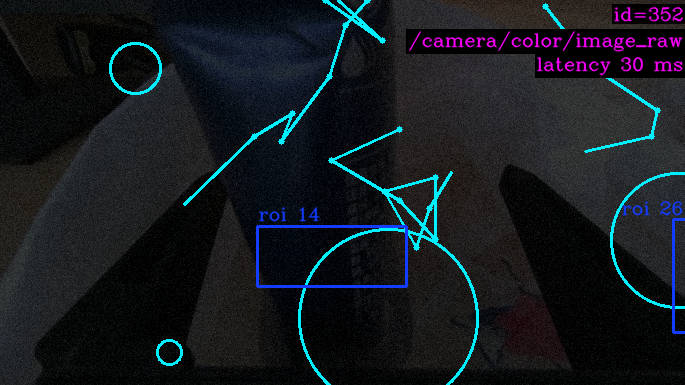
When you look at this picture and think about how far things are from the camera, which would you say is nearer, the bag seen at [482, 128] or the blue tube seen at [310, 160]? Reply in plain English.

The nearer one is the blue tube.

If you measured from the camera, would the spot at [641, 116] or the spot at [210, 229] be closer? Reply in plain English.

The spot at [210, 229], it seems.

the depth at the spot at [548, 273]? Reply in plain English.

9.4 cm, roughly.

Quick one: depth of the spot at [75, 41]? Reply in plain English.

Depth: 44.4 cm.

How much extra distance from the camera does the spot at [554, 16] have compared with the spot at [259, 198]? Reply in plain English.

Roughly 21.7 cm farther from the camera.

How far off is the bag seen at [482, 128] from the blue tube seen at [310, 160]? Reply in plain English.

About 12.9 cm apart.

